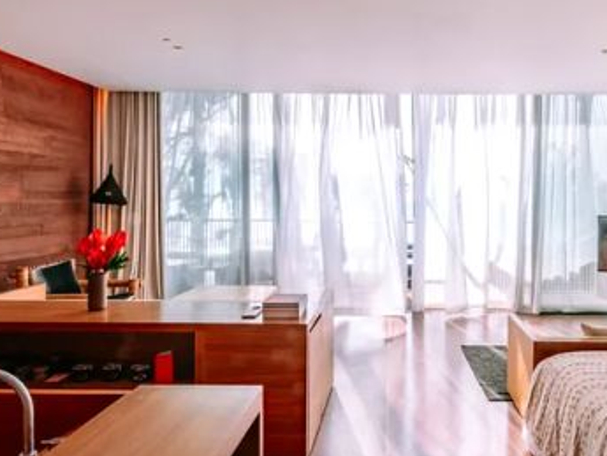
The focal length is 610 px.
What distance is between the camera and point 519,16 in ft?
12.1

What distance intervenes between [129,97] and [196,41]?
252 cm

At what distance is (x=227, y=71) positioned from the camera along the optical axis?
5653 millimetres

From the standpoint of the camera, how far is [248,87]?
20.7ft

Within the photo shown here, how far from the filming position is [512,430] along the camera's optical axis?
3.47 metres

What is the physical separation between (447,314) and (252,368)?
4078mm

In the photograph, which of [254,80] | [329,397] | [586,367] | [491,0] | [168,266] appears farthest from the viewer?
[168,266]

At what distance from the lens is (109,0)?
12.5 feet

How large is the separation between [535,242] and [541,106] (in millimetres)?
1538

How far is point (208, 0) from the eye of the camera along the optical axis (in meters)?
3.73

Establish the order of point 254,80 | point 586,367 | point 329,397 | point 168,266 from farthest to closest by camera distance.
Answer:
point 168,266 > point 254,80 > point 329,397 > point 586,367

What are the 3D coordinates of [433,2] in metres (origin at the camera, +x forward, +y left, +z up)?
(3.53, -0.78, 1.34)

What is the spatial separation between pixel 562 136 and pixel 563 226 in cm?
102

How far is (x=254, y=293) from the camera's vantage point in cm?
433

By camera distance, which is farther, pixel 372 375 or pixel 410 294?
pixel 410 294

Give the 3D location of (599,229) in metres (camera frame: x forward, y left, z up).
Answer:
(5.99, -3.08, -0.02)

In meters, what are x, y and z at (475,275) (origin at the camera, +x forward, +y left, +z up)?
(6.85, -2.01, -0.55)

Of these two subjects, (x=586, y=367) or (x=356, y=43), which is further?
(x=356, y=43)

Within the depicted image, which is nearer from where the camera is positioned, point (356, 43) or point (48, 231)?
point (356, 43)

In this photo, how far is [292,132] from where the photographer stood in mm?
6911

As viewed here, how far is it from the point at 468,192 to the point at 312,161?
1.83 metres

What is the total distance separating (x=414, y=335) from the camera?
592cm

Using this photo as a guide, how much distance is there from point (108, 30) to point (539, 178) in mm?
4612
